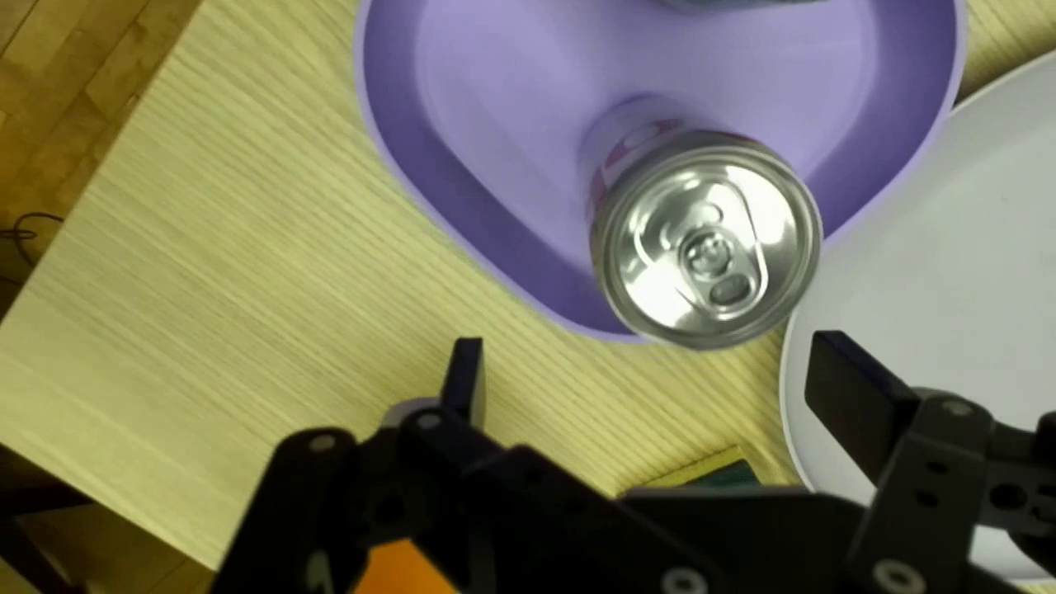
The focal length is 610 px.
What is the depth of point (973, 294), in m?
0.264
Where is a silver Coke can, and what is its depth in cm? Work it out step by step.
Location: (705, 219)
Endpoints: (637, 333), (735, 134)
Size in pixels = √((735 - 637)² + (333 - 134)²) = 222 px
Actual size ≈ 6.0 cm
Depth = focal length × actual size / size in pixels = 610 × 6.0 / 222 = 16.5 cm
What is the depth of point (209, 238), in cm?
26.5
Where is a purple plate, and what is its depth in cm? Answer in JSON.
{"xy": [489, 77], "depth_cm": 23.5}
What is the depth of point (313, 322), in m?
0.281
